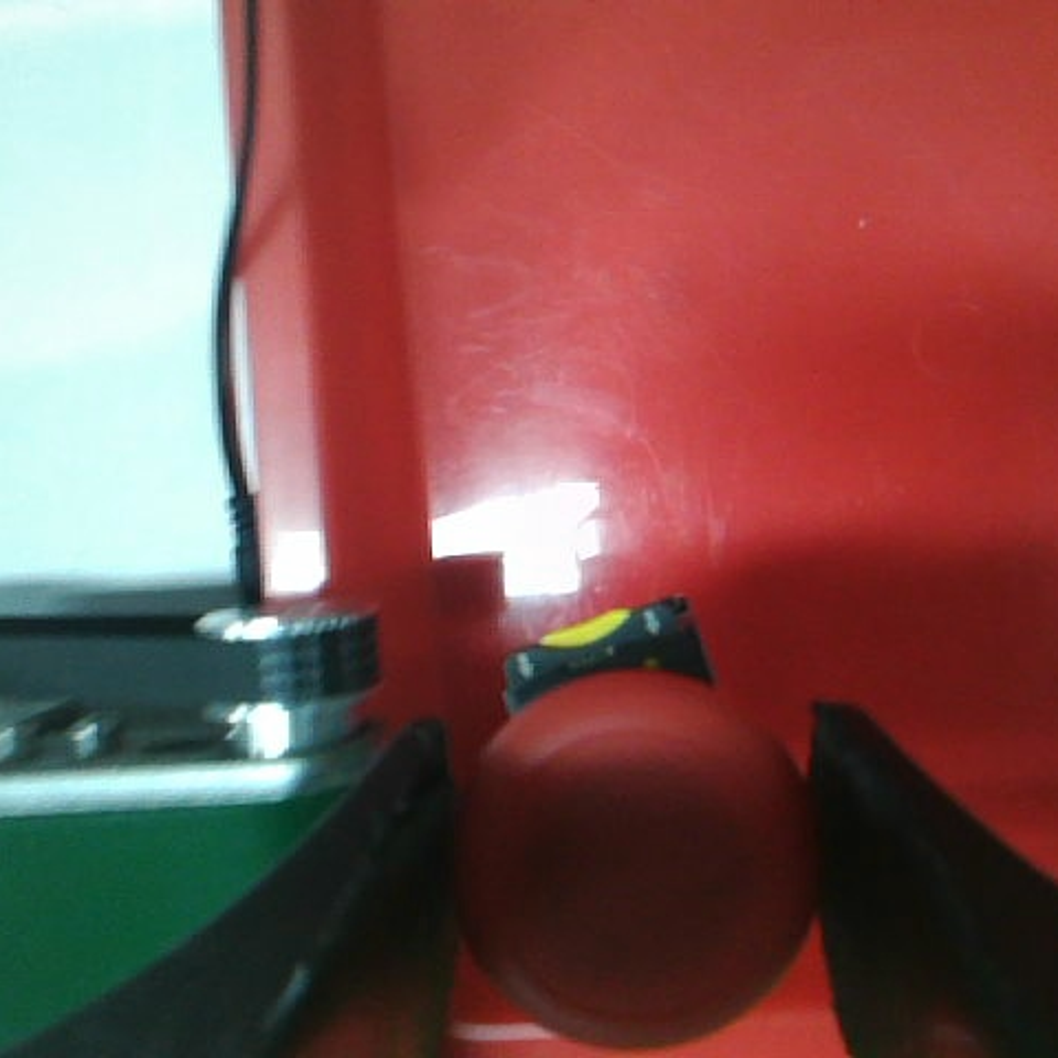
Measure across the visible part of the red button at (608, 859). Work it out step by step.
Actual size: about 3.4 cm
Edge pixels: (459, 859), (816, 859)
Apparent size = 816 - 459 = 357 px
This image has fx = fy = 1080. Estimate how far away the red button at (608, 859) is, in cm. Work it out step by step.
Distance = focal length * actual size / apparent size = 1080 * 3.4 / 357 = 10.3 cm
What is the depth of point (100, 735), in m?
0.170
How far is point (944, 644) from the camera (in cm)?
22.6
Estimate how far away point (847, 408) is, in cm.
22.7
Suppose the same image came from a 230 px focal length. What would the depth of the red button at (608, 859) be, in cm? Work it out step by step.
Distance = focal length * actual size / apparent size = 230 * 3.4 / 357 = 2.2 cm
